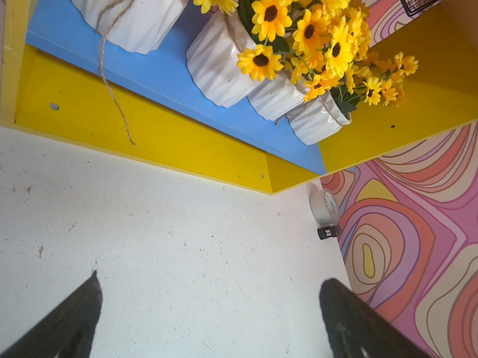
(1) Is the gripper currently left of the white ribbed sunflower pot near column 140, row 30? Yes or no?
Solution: No.
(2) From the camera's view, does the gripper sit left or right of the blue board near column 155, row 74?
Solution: Right.
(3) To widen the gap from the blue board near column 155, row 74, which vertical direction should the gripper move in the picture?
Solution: Down.
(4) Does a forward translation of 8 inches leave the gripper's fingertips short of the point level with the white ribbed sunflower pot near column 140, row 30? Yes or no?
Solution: No.
